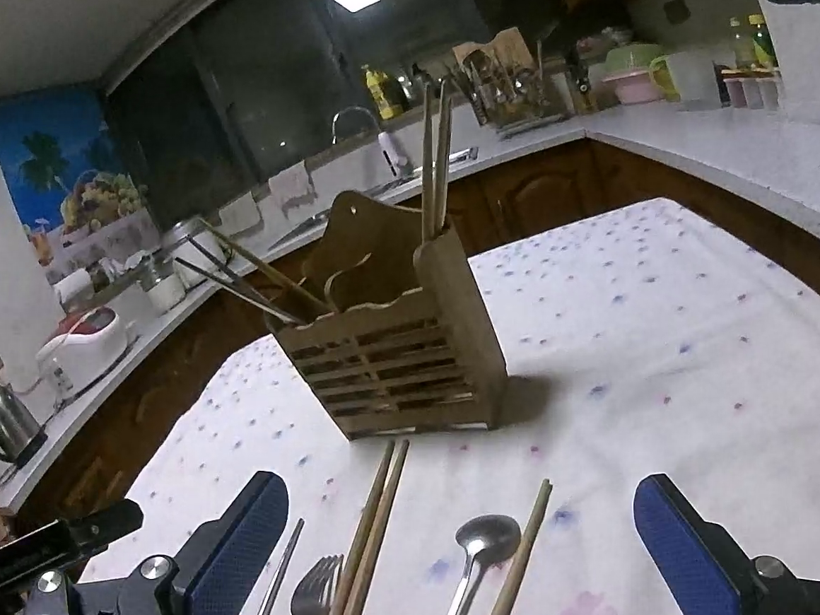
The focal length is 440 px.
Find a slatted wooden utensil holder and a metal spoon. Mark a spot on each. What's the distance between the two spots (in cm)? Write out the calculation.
Slatted wooden utensil holder: at (403, 353), depth ≈ 29.1 cm
Metal spoon: at (490, 538), depth ≈ 22.7 cm
Gap in the image plane ≈ 11.6 cm
Depth gap = 29.1 − 22.7 = 6.4 cm
Total distance = √(gap in the image plane² + depth gap²) = √(11.6² + 6.4²) = 13.2 cm
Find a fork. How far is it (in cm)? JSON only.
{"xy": [313, 595], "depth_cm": 23.1}
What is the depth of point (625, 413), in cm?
26.3
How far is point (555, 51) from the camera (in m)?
1.296
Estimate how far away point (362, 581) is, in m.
0.227
